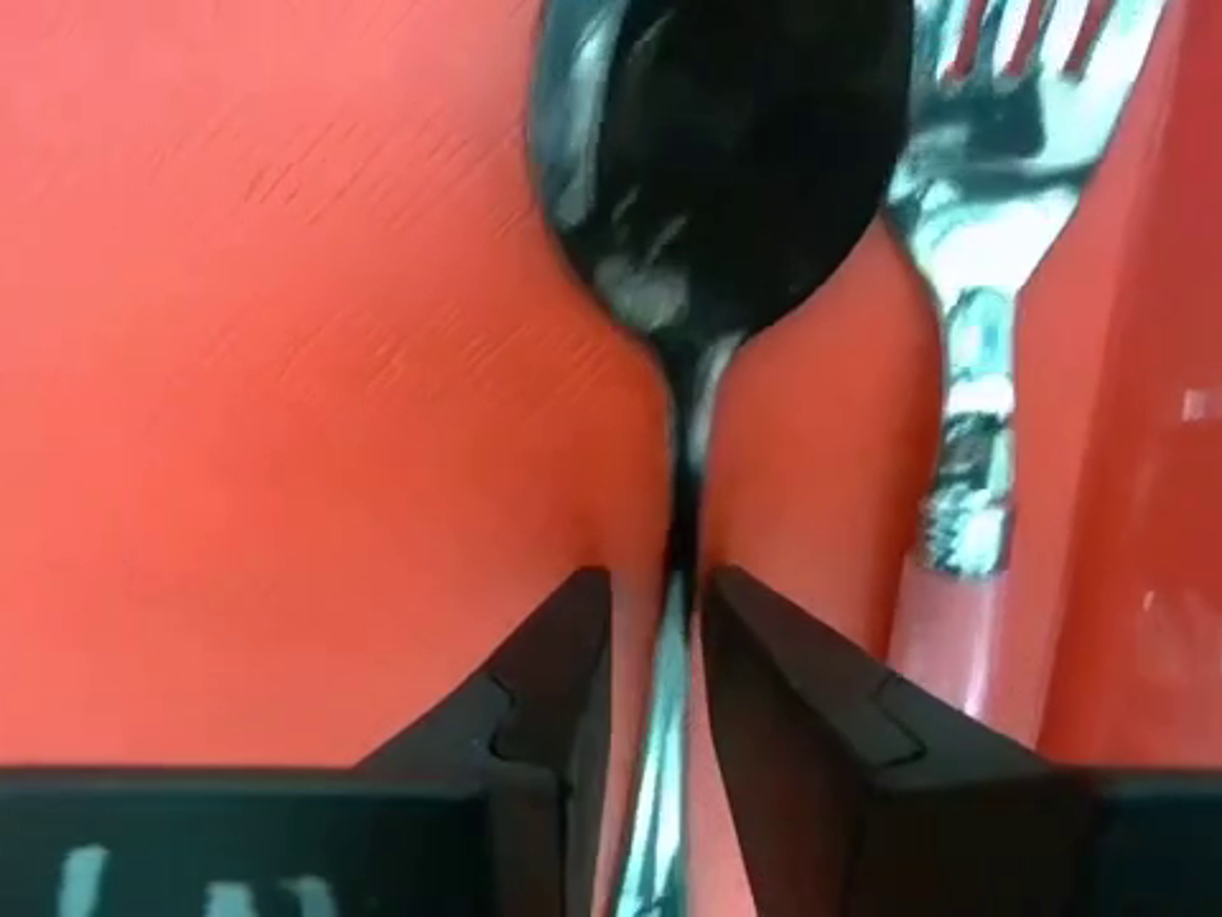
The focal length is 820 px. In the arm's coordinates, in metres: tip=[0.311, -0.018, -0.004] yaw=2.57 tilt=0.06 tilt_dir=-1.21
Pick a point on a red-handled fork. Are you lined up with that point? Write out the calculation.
Red-handled fork: at (976, 434)
Where the gripper would land: (659, 607)
Gap right in the image ≈ 0.036 m
Gap up in the image ≈ 0.025 m
Image right, in the arm's axes = (cos(yaw), sin(yaw)) = (cos(2.57), sin(2.57)) = (-0.841, 0.541)
Image up, in the arm's axes = (-sin(yaw), cos(yaw)) = (-0.541, -0.841)
Move = gap right × image right + gap up × image up = 0.036 × (-0.841, 0.541) + 0.025 × (-0.541, -0.841) = (-0.044, -0.002) m
Target = tip + move = (0.311, -0.018) + (-0.044, -0.002) = (0.267, -0.020) m
Distance to move = √((-0.044)² + (-0.002)²) = 0.044 m
Lined up (within 0.02 m)? 0.044 ≥ 0.02, so no
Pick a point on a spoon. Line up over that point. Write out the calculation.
Spoon: at (703, 154)
Where the gripper would land: (659, 607)
Gap right in the image ≈ 0.003 m
Gap up in the image ≈ 0.056 m
Image right, in the arm's axes = (cos(yaw), sin(yaw)) = (cos(2.57), sin(2.57)) = (-0.841, 0.541)
Image up, in the arm's axes = (-sin(yaw), cos(yaw)) = (-0.541, -0.841)
Move = gap right × image right + gap up × image up = 0.003 × (-0.841, 0.541) + 0.056 × (-0.541, -0.841) = (-0.033, -0.045) m
Target = tip + move = (0.311, -0.018) + (-0.033, -0.045) = (0.278, -0.063) m
Distance to move = √((-0.033)² + (-0.045)²) = 0.056 m
Already lined up (within 0.02 m)? 0.056 ≥ 0.02, so no
